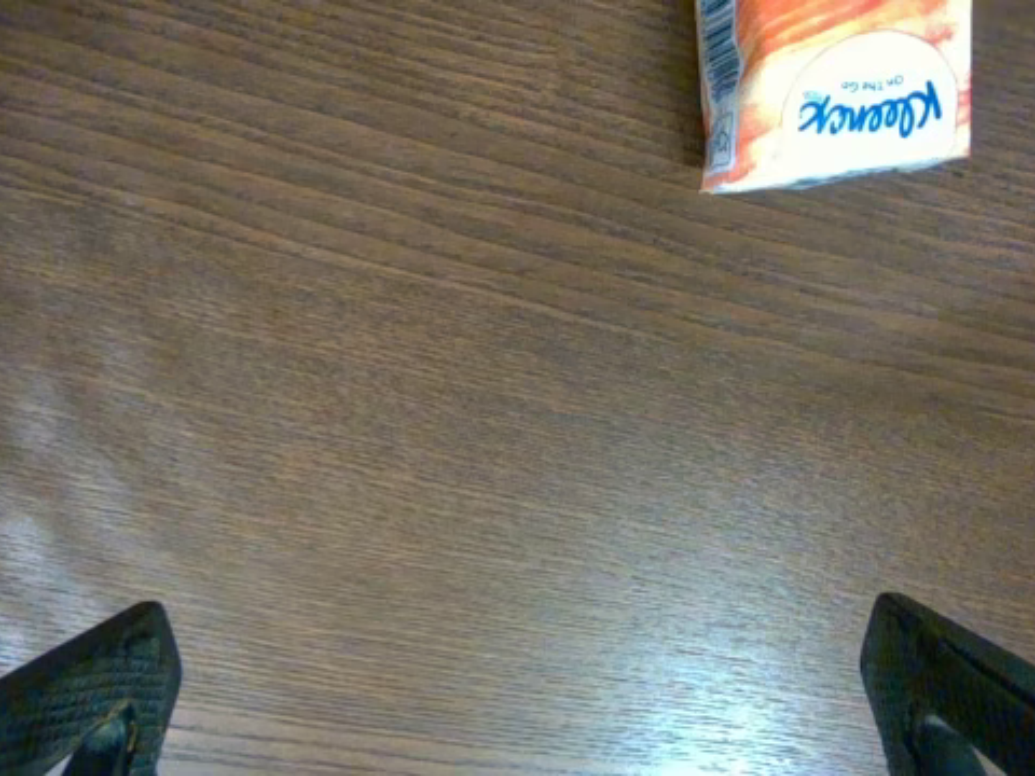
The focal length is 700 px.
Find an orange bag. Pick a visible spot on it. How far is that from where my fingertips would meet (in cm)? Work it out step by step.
Where the fingertips would meet: at (518, 637), depth ≈ 9.5 cm
Orange bag: at (833, 74), depth ≈ 14.0 cm
Forward = object depth - fingertip depth = 14.0 - 9.5 = 4.5 cm
Right of the fingertips ≈ 6.3 cm
Down from the fingertips ≈ -9.7 cm
Total distance = sqrt(forward^2 + right^2 + down^2) = sqrt(4.5^2 + 6.3^2 + (-9.7)^2) = 12.4 cm
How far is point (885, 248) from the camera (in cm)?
18.2
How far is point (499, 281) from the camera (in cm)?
18.2
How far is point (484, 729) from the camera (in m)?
0.21
